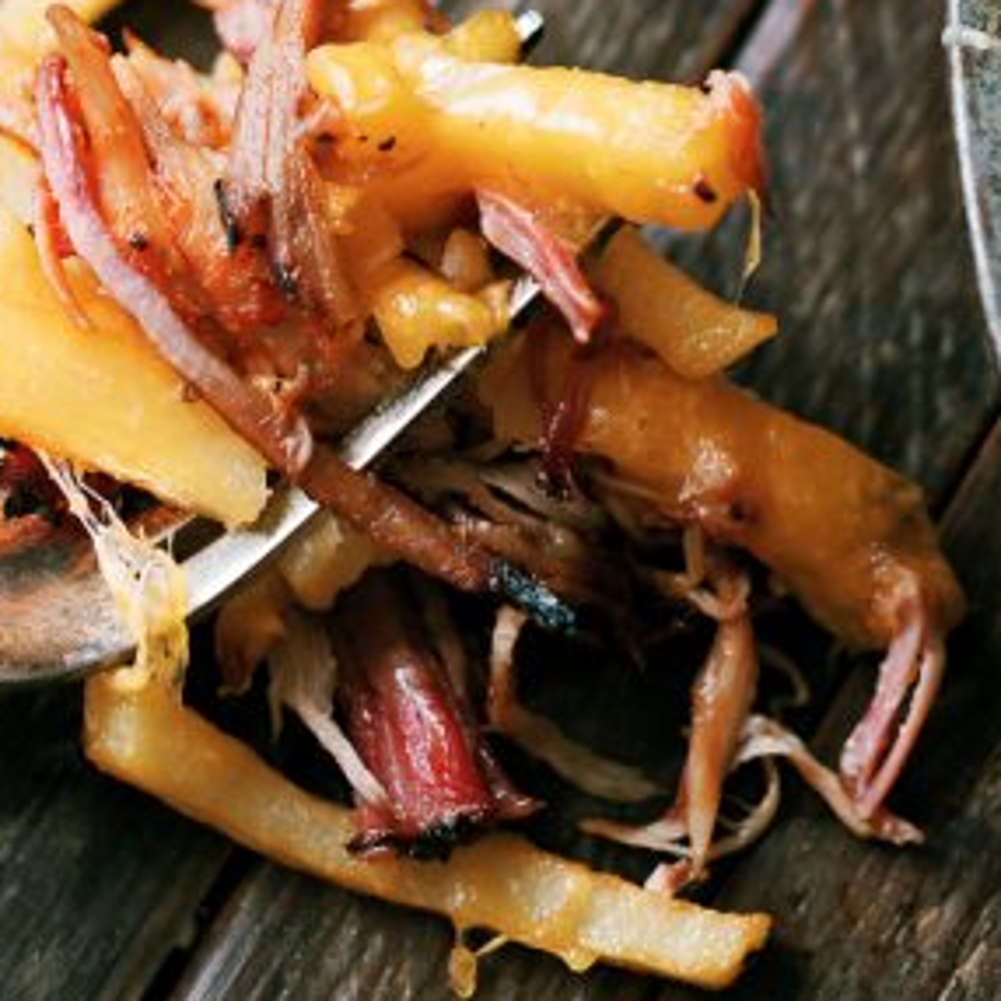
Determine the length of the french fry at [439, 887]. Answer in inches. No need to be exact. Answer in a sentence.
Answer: The overall length of the french fry at [439, 887] works out to 2 inches.
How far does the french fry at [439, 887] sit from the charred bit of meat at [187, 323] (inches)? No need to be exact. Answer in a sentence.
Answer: The straight-line distance between the charred bit of meat at [187, 323] and the french fry at [439, 887] is 2 inches.
